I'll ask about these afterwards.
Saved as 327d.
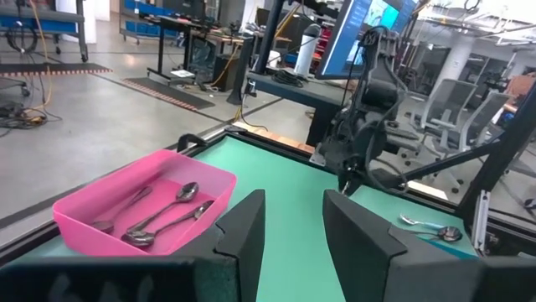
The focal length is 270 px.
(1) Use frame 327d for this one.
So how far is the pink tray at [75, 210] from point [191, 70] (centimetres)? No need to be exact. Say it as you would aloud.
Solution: five hundred two centimetres
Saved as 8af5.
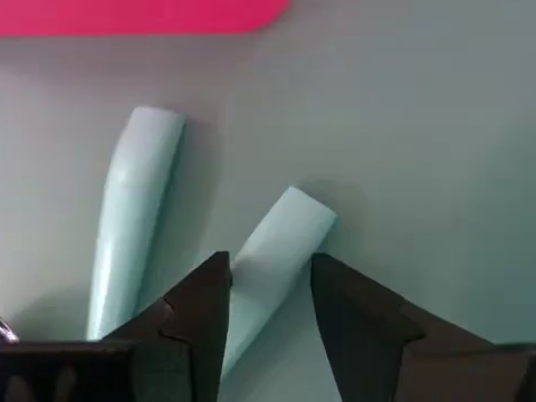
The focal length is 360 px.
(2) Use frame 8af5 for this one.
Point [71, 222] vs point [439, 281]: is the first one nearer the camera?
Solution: no
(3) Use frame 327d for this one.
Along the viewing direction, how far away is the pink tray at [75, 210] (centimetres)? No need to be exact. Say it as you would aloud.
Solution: forty-one centimetres
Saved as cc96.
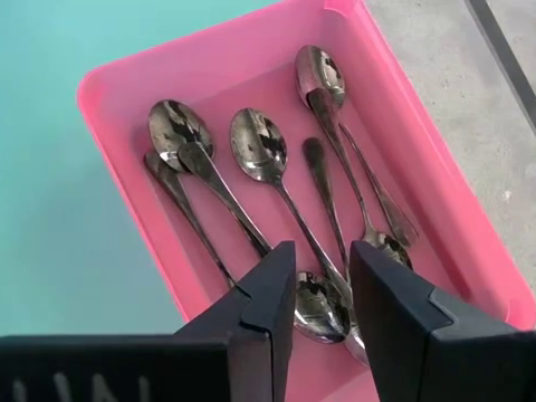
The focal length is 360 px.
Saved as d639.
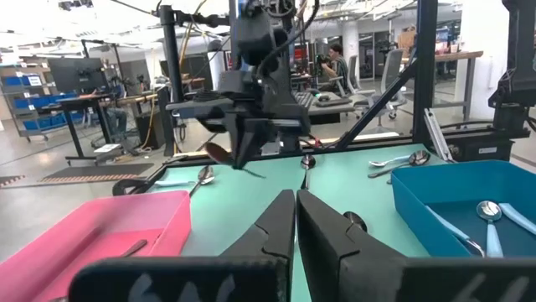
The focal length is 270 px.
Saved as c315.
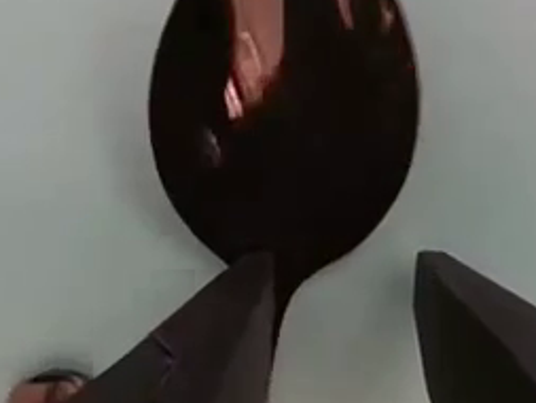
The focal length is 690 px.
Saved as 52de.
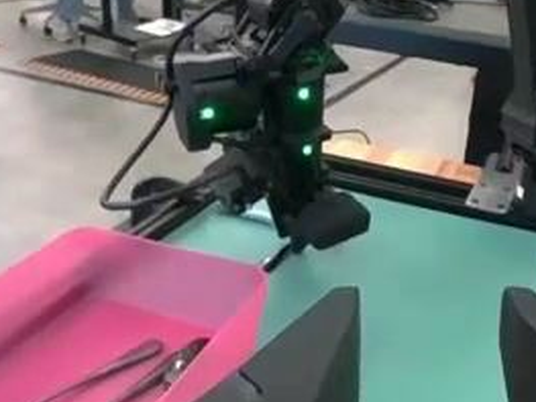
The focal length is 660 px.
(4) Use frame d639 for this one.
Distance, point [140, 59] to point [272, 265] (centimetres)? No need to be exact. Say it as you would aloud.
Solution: five hundred seventeen centimetres
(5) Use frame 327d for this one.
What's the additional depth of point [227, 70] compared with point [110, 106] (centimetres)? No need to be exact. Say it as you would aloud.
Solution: one hundred sixty-one centimetres
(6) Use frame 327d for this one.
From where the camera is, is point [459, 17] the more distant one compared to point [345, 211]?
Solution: yes
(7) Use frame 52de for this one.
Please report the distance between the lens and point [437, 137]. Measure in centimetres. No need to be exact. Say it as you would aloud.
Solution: three hundred thirty-seven centimetres
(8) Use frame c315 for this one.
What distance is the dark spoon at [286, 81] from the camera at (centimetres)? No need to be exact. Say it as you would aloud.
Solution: eleven centimetres
